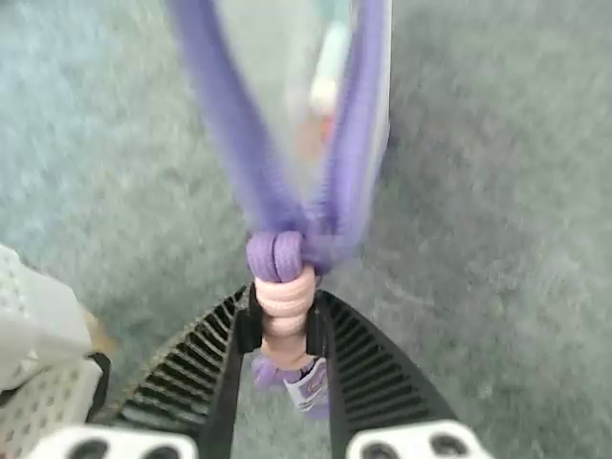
please estimate depth for point (582, 170)
Use millimetres.
=> 275
Tell me if point (143, 429) is beyond 100 mm from the camera.
=> No
Depth check: is point (373, 337) in front of point (214, 263) from the camera's point of view?
=> Yes
Please report the distance between the lens and point (382, 249). Use millimetres.
=> 263
Tell me how far into the scene point (594, 270) sits, measured from the camera. Use millimetres.
=> 248
how far between point (594, 270) and point (373, 337)
Use millimetres.
=> 204
How far away from the viewer does point (468, 243) sit, in millimetres?
=> 260
